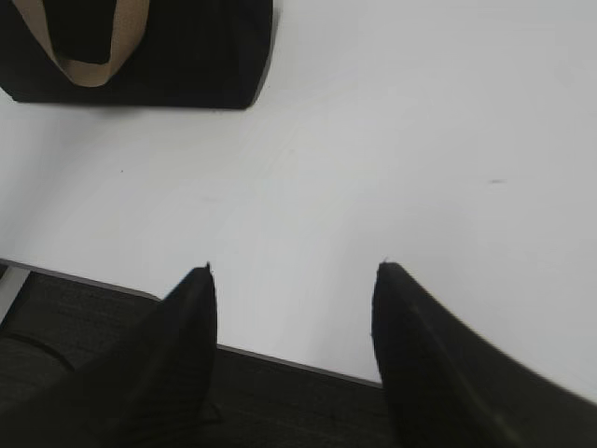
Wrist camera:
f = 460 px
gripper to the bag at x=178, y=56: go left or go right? Left.
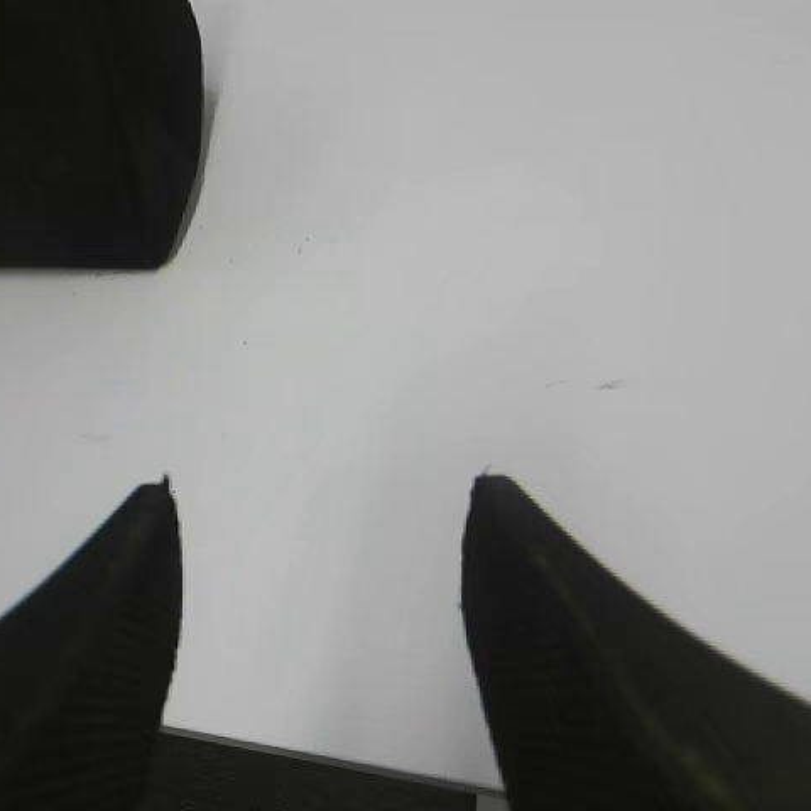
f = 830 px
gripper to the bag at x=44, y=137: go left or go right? Left.
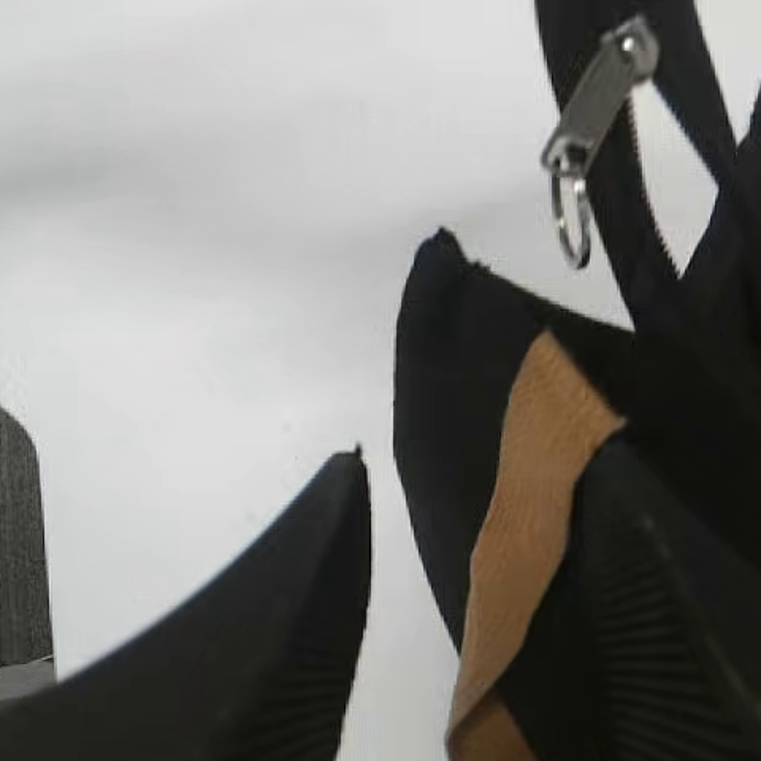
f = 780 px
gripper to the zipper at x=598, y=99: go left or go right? Right.
